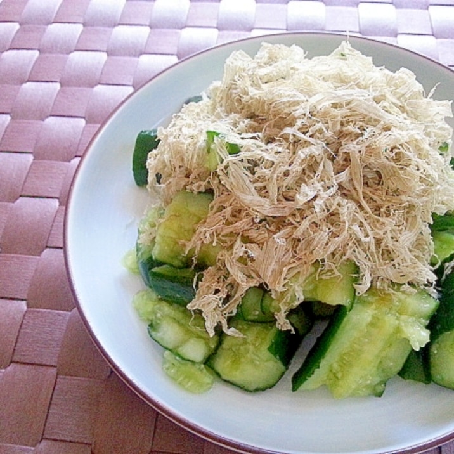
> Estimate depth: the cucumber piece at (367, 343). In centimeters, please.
25.8 centimeters
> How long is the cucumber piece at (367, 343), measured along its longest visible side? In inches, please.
2.0 inches
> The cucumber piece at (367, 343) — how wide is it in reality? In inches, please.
1.1 inches
